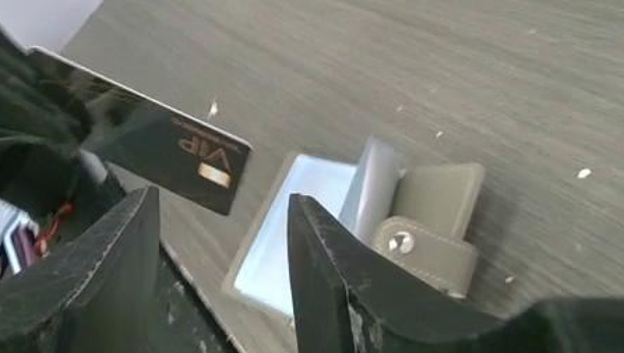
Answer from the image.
Question: depth from camera for the point at x=332, y=48
Answer in centimeters.
Answer: 43.8

Question: depth from camera for the point at x=515, y=159
Answer in centimeters.
Answer: 32.7

Question: depth from camera for the point at x=201, y=328
Answer in centimeters.
Answer: 38.6

Question: depth from camera for the point at x=324, y=239
Answer in centimeters.
Answer: 10.8

Question: depth from camera for the point at x=97, y=71
Answer in centimeters.
Answer: 61.6

Question: depth from camera for the point at x=298, y=232
Answer in centimeters.
Answer: 12.4

Question: how far is it the point at x=218, y=88 to the point at x=332, y=48
Answer in centimeters.
Answer: 10.7

